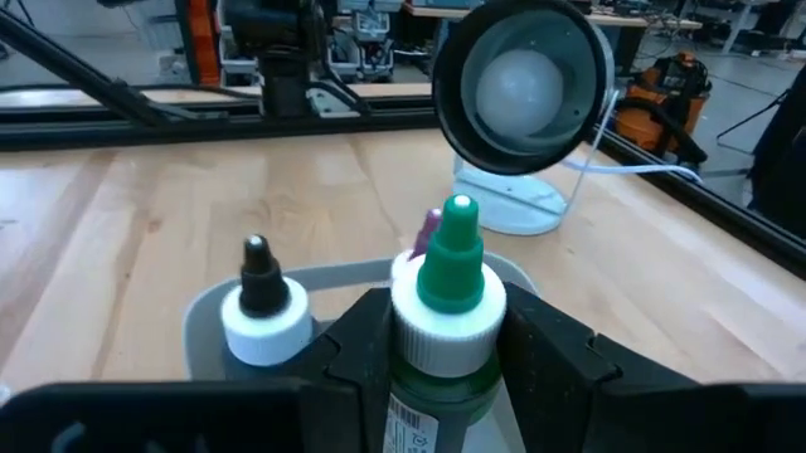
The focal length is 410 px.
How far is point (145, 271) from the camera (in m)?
0.28
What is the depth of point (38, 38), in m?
0.35
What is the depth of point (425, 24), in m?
2.18
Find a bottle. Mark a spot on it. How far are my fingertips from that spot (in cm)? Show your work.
Where the fingertips would meet: pixel (444, 298), depth ≈ 10.9 cm
Bottle: pixel (267, 318), depth ≈ 12.5 cm
Forward = object depth − fingertip depth = 12.5 − 10.9 = 1.6 cm
Right of the fingertips ≈ -5.3 cm
Down from the fingertips ≈ 0.9 cm
Distance = √(forward² + right² + down²) = √(1.6² + (-5.3)² + 0.9²) = 5.6 cm
